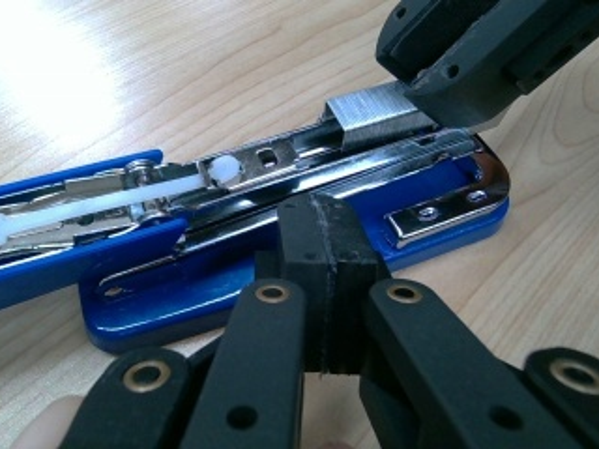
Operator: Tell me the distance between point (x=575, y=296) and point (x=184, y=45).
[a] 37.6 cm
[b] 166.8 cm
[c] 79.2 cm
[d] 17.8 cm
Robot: [d]
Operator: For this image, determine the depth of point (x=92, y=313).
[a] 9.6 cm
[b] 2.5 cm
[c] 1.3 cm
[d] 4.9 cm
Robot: [a]
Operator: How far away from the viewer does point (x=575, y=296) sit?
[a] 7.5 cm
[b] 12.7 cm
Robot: [b]
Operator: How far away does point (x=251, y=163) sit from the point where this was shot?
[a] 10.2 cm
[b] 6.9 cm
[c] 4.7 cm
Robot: [a]
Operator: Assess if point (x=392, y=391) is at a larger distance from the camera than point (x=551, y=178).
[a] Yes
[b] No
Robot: [b]
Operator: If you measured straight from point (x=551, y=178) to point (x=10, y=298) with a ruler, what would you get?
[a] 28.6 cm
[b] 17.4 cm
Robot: [b]
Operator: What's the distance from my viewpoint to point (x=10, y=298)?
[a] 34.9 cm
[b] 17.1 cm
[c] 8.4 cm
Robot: [c]
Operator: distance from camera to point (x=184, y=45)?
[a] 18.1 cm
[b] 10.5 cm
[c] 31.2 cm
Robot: [a]
